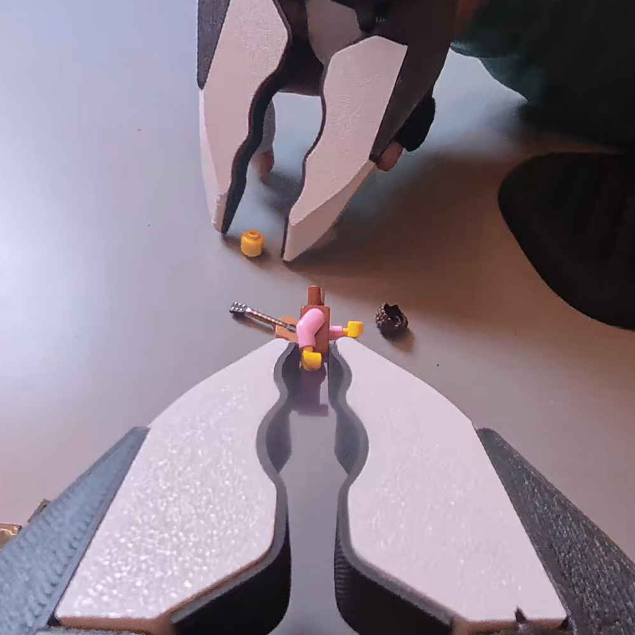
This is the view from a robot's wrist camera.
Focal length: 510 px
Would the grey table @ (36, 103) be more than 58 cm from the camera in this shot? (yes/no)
no
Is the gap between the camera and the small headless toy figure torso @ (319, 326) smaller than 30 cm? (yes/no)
yes
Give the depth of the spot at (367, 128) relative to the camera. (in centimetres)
~21 cm
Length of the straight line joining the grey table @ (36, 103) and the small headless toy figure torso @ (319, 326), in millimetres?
~233 mm
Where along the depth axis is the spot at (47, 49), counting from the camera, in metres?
~0.31 m
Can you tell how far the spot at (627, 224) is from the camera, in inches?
~11 in
